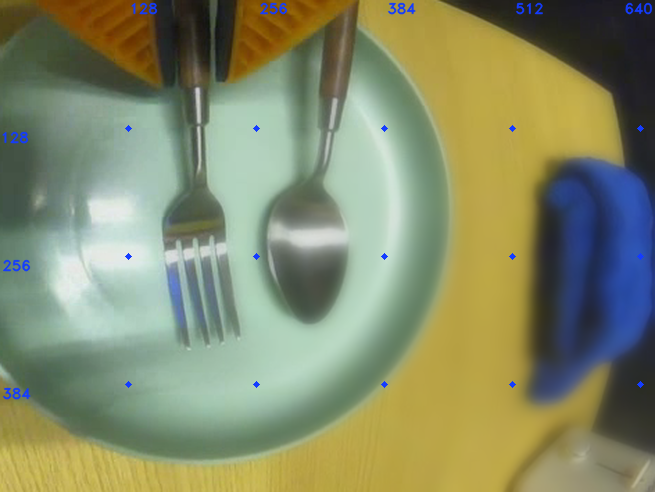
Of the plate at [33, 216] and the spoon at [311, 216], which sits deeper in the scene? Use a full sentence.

Of the plate at [33, 216] and the spoon at [311, 216], the more distant from the viewpoint is the spoon.

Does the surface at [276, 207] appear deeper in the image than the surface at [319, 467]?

no

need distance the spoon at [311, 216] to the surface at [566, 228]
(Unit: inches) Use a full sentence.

The spoon at [311, 216] and the surface at [566, 228] are 7.6 in apart.

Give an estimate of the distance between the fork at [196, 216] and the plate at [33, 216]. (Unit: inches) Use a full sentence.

The distance from the fork at [196, 216] to the plate at [33, 216] is 2.1 in.

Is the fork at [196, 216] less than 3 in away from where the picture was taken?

no

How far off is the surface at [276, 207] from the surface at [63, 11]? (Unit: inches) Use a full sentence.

Between the surface at [63, 11] and the surface at [276, 207], the distance is 4.0 in.

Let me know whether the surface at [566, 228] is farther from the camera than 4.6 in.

yes

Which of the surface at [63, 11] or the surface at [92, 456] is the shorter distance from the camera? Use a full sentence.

Of the surface at [92, 456] and the surface at [63, 11], the one nearer the lens is the surface at [63, 11].

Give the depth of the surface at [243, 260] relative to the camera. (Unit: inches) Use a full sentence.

Looking through the camera, the surface at [243, 260] is about 6.3 in away.

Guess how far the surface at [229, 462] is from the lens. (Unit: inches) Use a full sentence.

Seen from the camera, the surface at [229, 462] lies at a depth of 5.4 in.

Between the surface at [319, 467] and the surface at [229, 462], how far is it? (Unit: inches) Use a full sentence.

The distance from the surface at [229, 462] to the surface at [319, 467] is 3.0 in.

